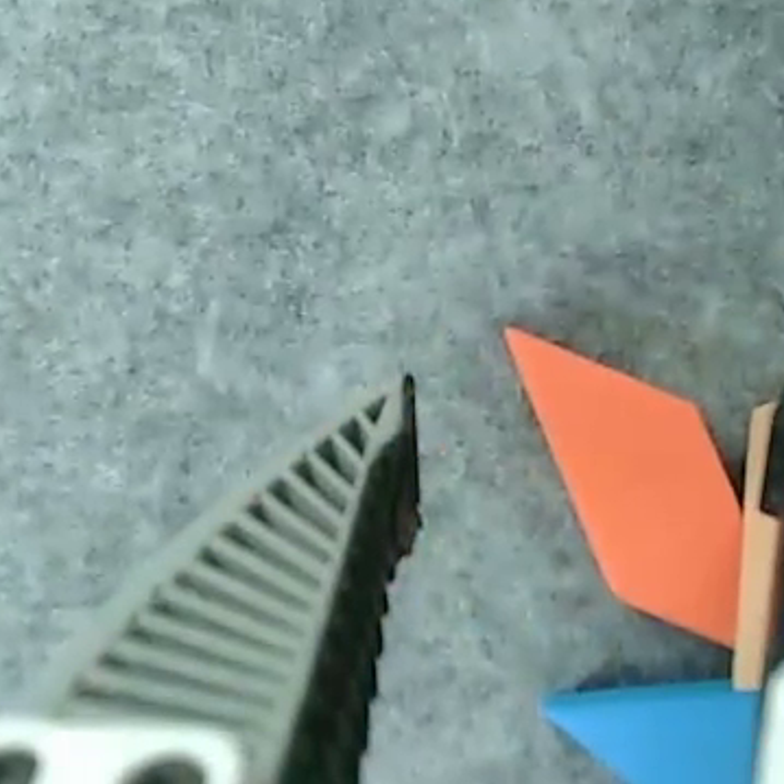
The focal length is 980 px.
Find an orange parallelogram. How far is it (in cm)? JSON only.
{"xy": [634, 450], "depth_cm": 16.3}
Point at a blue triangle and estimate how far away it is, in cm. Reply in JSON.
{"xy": [678, 741], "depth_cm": 15.9}
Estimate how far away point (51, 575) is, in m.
0.167
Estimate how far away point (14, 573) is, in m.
0.167
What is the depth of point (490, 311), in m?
0.174
